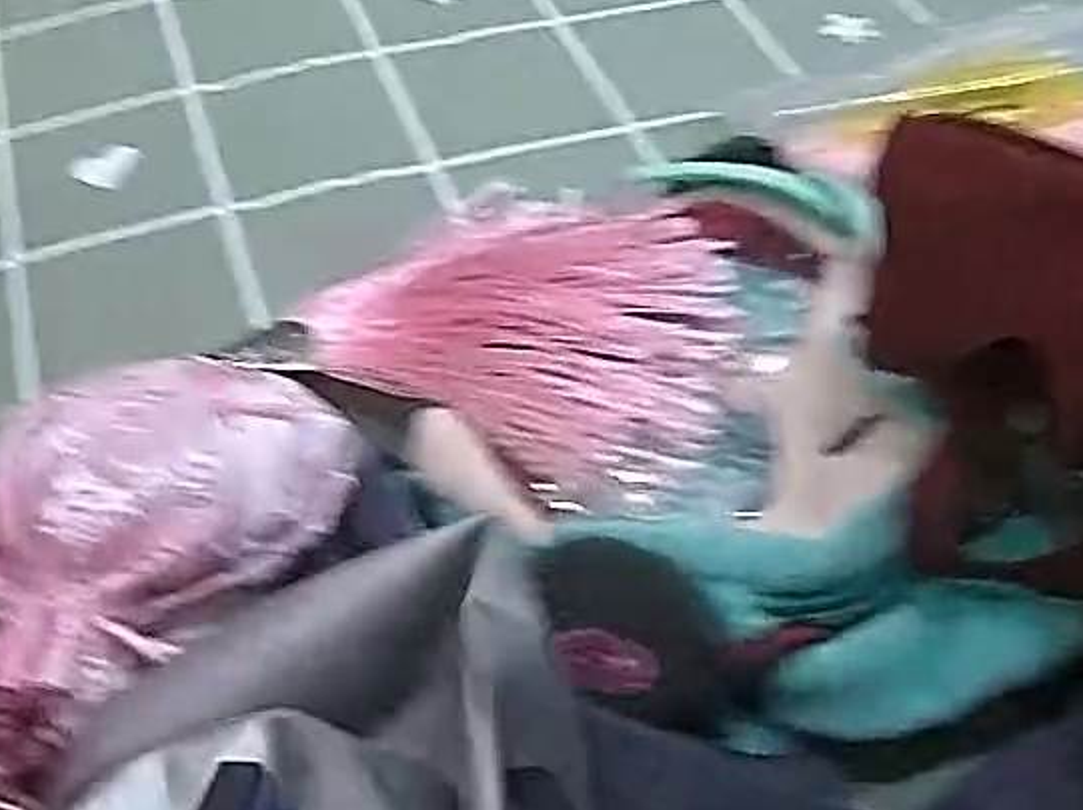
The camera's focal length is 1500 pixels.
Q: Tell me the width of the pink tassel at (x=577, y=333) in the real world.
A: ~2.9 in
